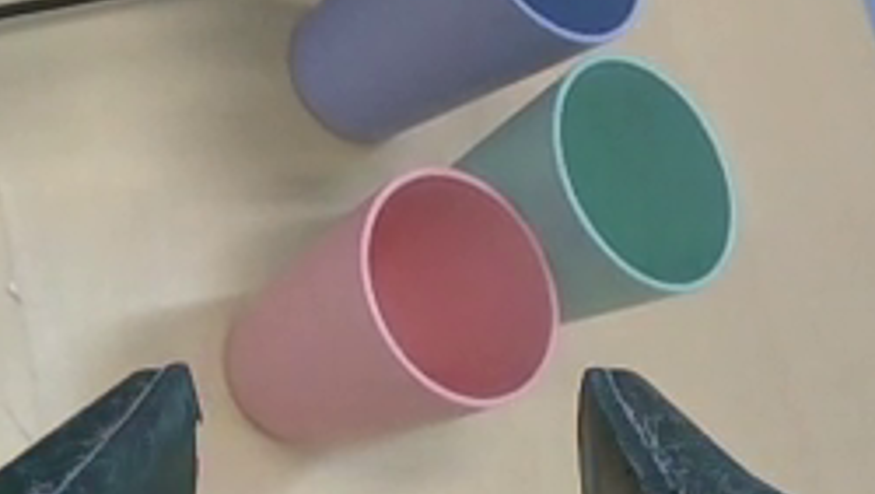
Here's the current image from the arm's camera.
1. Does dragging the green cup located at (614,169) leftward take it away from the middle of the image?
No.
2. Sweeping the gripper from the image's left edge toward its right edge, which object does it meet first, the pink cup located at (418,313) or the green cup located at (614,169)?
The pink cup.
